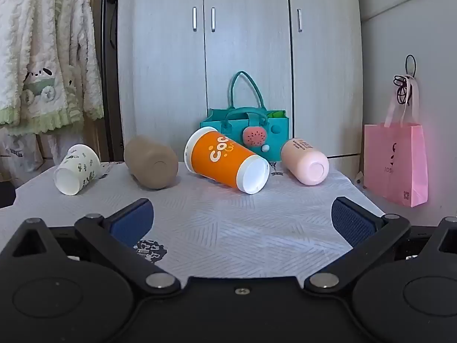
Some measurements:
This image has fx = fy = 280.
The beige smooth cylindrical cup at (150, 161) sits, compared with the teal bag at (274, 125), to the left in the photo.
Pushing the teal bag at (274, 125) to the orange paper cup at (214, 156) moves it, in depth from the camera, closer
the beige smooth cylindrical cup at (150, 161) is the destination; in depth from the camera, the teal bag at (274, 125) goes closer
